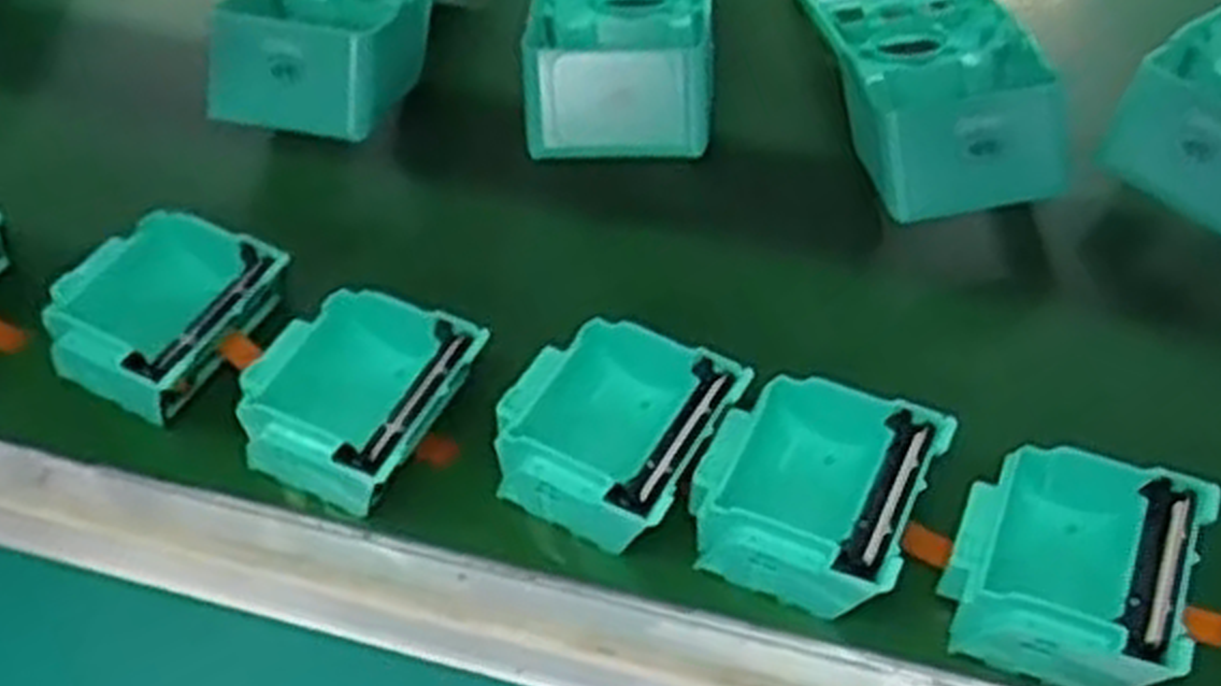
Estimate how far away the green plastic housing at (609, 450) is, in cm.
46.4
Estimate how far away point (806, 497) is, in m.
0.430
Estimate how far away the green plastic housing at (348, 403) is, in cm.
47.3
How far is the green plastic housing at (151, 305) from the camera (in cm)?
49.8
